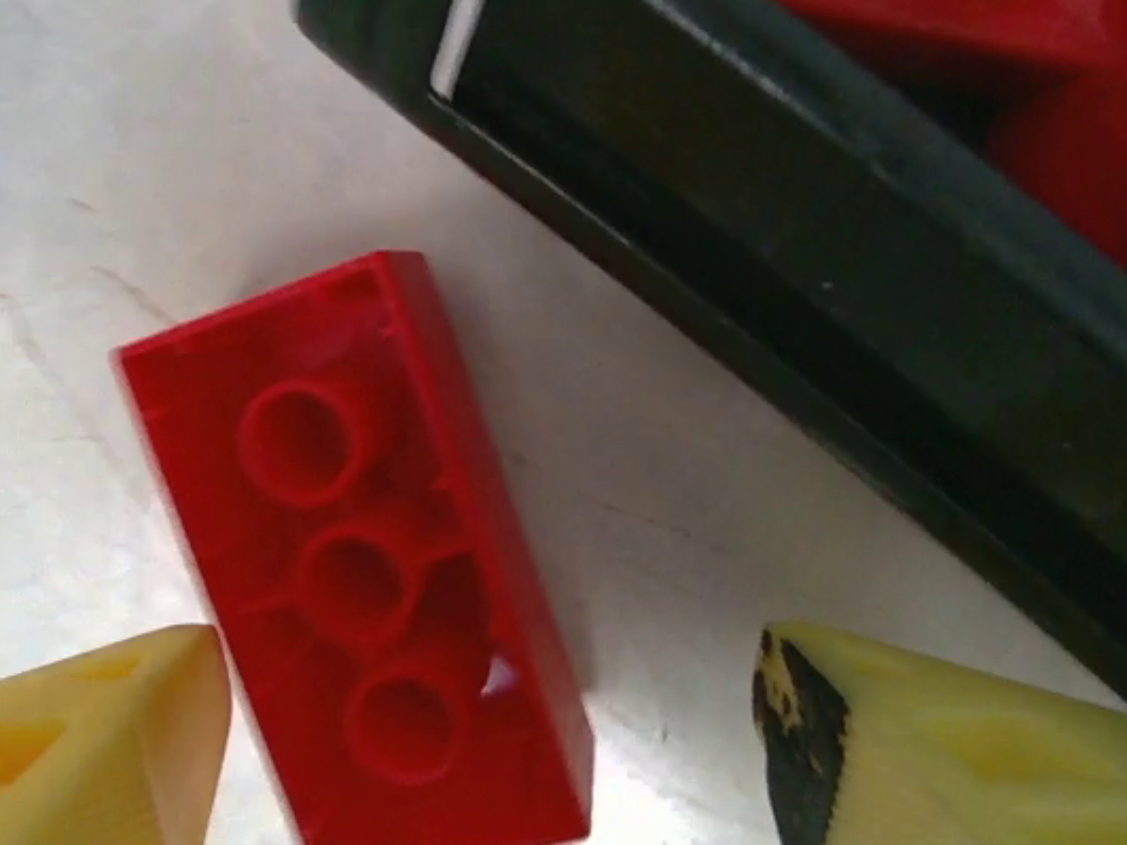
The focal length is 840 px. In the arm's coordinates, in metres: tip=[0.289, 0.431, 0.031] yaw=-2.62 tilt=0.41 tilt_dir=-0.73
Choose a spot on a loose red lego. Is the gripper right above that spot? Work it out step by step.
Loose red lego: pixel (361, 566)
Spot straight below the gripper: (490, 670)
Offset right in the image ≈ -0.013 m
Offset up in the image ≈ 0.013 m
Image right, in the arm's axes = (cos(yaw), sin(yaw)) = (cos(-2.62), sin(-2.62)) = (-0.867, -0.498)
Image up, in the arm's axes = (-sin(yaw), cos(yaw)) = (0.498, -0.867)
Move = offset right × image right + offset up × image up = -0.013 × (-0.867, -0.498) + 0.013 × (0.498, -0.867) = (0.018, -0.005) m
New position = tip + move = (0.289, 0.431) + (0.018, -0.005) = (0.307, 0.426) m
Length of the move = √(0.018² + (-0.005)²) = 0.019 m
Lined up (within 0.02 m)? 0.019 < 0.02, so yes
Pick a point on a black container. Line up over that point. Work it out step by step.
Black container: pixel (763, 248)
Spot straight below the gripper: (490, 670)
Offset right in the image ≈ 0.024 m
Offset up in the image ≈ 0.044 m
Image right, in the arm's axes = (cos(yaw), sin(yaw)) = (cos(-2.62), sin(-2.62)) = (-0.867, -0.498)
Image up, in the arm's axes = (-sin(yaw), cos(yaw)) = (0.498, -0.867)
Move = offset right × image right + offset up × image up = 0.024 × (-0.867, -0.498) + 0.044 × (0.498, -0.867) = (0.001, -0.050) m
New position = tip + move = (0.289, 0.431) + (0.001, -0.050) = (0.290, 0.381) m
Length of the move = √(0.001² + (-0.050)²) = 0.050 m
Lined up before moving (within 0.02 m)? 0.050 ≥ 0.02, so no
